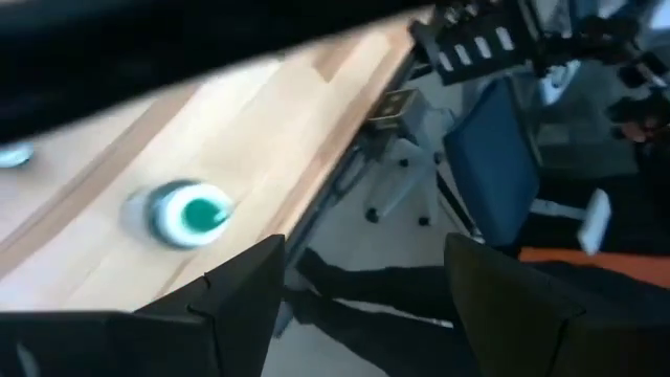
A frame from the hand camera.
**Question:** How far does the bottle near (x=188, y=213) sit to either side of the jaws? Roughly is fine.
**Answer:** left: 0.11m

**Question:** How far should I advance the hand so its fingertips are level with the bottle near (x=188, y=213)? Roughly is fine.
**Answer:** ~0.11m

